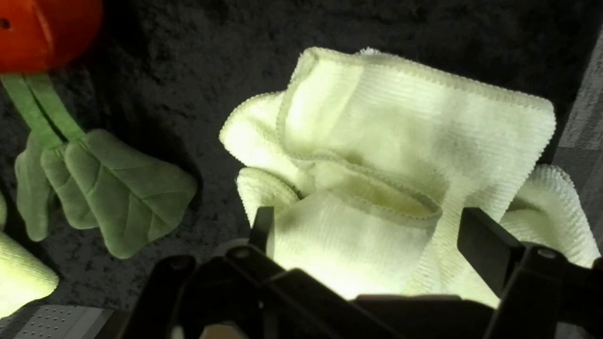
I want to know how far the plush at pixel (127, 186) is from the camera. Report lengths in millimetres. The plush at pixel (127, 186) lies at roughly 195 millimetres from the camera.
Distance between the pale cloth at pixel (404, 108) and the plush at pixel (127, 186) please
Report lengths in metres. Measured point to point, the pale cloth at pixel (404, 108) and the plush at pixel (127, 186) are 0.155 metres apart.
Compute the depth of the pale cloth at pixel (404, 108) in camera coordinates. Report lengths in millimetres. Relative to the camera, the pale cloth at pixel (404, 108) sits at a depth of 160 millimetres.
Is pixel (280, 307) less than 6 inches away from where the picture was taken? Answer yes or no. yes
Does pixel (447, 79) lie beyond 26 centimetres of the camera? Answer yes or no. no
